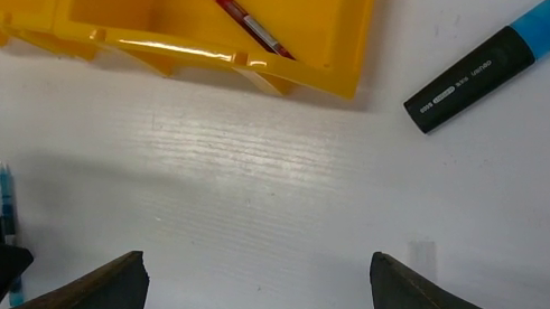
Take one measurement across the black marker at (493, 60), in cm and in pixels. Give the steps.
Actual span: about 2.6 cm
Opposite edges: (482, 44), (507, 80)
Span in the image = sqrt((507 - 482)^2 + (80 - 44)^2) = 44 px
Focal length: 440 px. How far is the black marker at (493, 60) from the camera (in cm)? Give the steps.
Depth = focal length * actual span / span in the image = 440 * 2.6 / 44 = 26.0 cm
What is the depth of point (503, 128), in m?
0.267
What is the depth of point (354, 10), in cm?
25.3
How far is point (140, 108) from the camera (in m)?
0.334
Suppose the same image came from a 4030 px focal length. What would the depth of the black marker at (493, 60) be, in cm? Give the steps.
Depth = focal length * actual span / span in the image = 4030 * 2.6 / 44 = 238.1 cm
